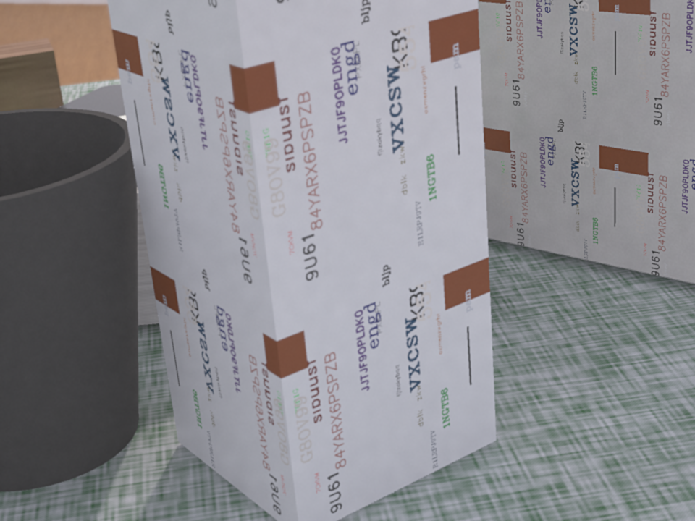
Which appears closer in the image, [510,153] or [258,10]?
[258,10]

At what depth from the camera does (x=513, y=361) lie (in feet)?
1.26

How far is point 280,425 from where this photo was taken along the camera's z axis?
0.30 metres

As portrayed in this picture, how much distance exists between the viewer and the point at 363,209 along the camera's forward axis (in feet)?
0.95

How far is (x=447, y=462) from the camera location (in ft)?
1.09

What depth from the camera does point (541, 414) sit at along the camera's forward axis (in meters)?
0.35

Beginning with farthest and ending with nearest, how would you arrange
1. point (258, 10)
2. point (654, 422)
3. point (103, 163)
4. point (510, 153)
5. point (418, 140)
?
point (510, 153)
point (654, 422)
point (103, 163)
point (418, 140)
point (258, 10)

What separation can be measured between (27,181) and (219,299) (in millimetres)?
101

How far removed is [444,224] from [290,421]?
62 mm

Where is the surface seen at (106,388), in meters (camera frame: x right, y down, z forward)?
(-0.067, 0.035, 0.341)

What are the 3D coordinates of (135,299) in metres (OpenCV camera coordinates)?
(-0.060, 0.011, 0.349)

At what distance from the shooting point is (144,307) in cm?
42.4

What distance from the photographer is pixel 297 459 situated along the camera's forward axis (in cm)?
30.0

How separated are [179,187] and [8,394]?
74mm

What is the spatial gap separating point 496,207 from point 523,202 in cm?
1.3

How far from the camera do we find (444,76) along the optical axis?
0.966 ft

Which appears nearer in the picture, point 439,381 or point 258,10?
point 258,10

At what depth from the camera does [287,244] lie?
0.28m

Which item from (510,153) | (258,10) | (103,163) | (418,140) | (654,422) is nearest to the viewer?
(258,10)

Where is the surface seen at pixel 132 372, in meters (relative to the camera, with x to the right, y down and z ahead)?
(-0.061, 0.032, 0.354)

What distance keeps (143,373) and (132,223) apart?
77 mm

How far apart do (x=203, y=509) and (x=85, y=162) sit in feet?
0.36
